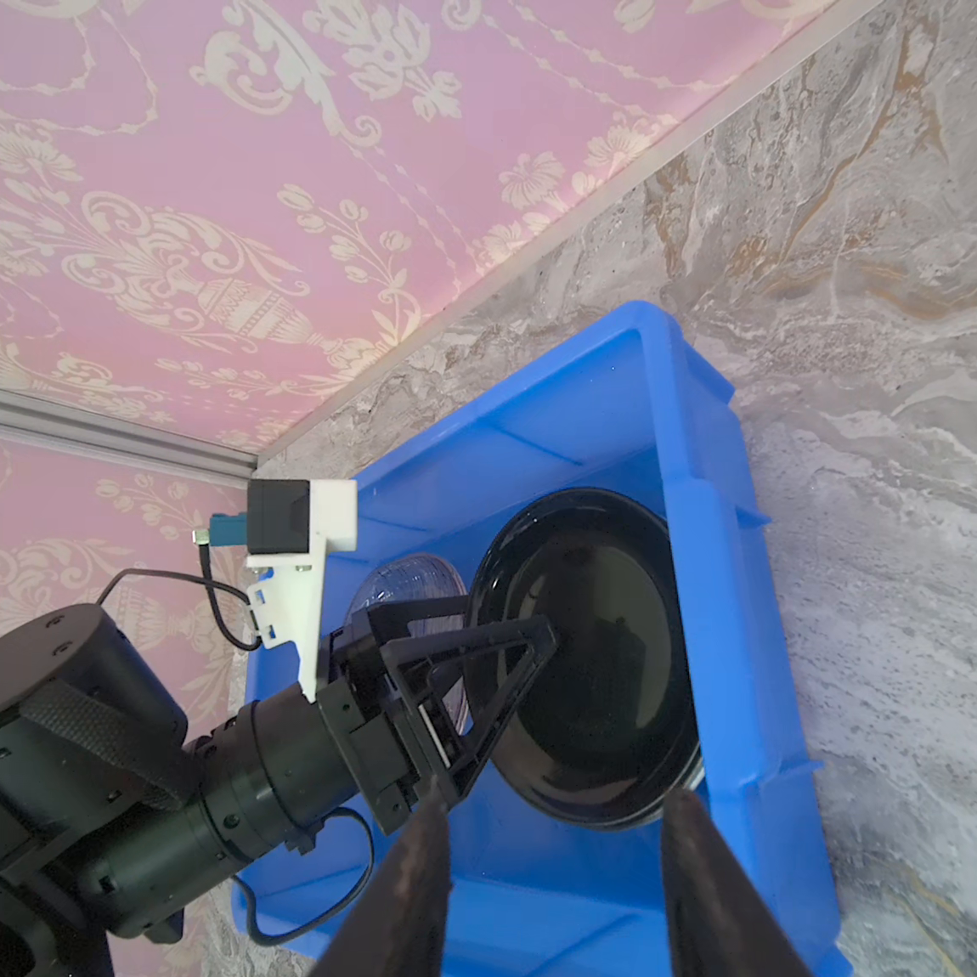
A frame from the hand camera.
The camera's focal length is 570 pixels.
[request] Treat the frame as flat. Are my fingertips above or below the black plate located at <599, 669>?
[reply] below
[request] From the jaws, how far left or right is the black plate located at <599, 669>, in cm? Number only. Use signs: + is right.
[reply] 2.4
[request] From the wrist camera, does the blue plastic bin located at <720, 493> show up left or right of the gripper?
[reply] right
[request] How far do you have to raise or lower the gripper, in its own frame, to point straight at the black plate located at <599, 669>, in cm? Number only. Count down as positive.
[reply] 11.5
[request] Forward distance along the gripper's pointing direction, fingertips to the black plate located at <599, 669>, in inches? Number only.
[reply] 6.4
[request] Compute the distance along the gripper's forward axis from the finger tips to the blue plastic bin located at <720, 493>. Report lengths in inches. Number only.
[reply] 4.4
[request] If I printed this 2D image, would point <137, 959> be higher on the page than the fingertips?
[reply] no
